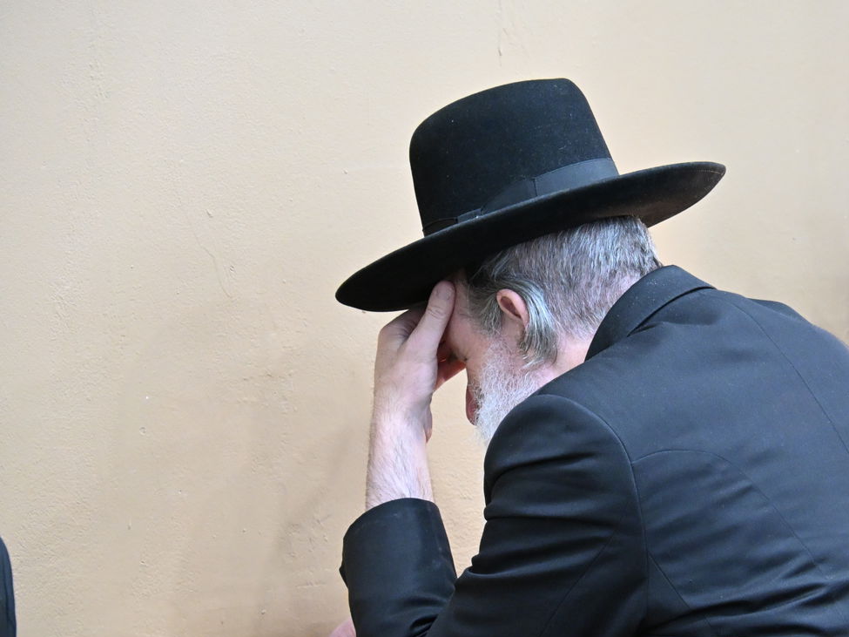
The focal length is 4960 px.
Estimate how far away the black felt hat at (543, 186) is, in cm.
472.9
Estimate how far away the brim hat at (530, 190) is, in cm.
472.9
